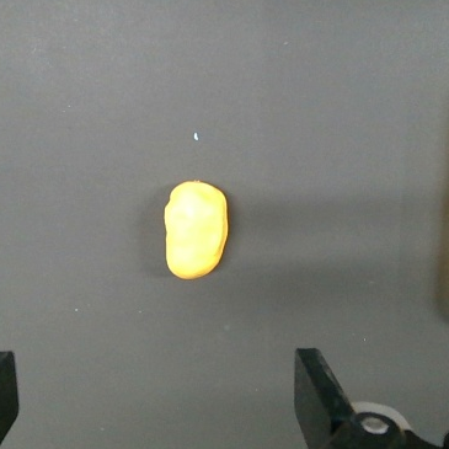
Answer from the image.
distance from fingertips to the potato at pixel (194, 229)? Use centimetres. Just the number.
26.1

